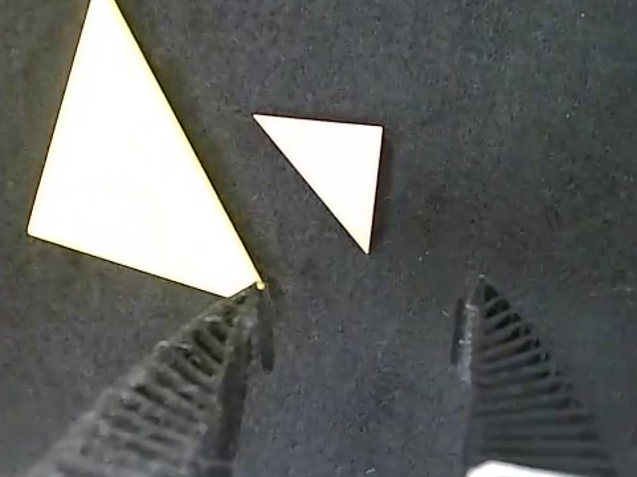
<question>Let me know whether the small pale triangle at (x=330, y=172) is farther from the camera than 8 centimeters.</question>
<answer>Yes.</answer>
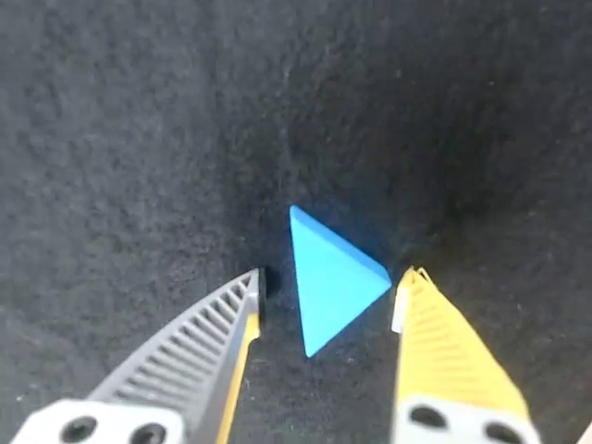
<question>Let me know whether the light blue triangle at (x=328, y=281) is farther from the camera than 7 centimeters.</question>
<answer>Yes.</answer>
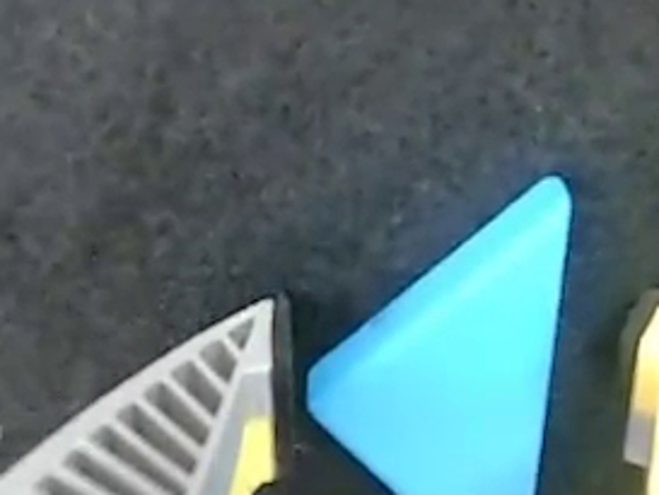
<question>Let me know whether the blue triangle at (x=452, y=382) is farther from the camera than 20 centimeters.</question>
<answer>No.</answer>
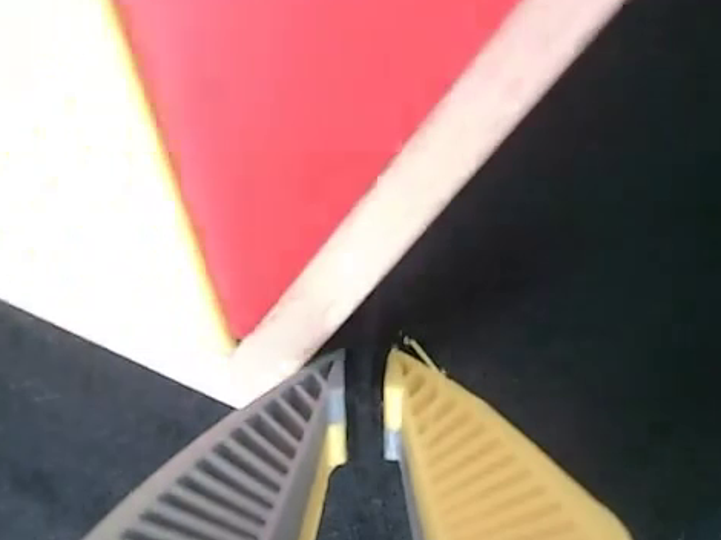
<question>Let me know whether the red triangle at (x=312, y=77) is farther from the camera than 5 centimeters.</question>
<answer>Yes.</answer>
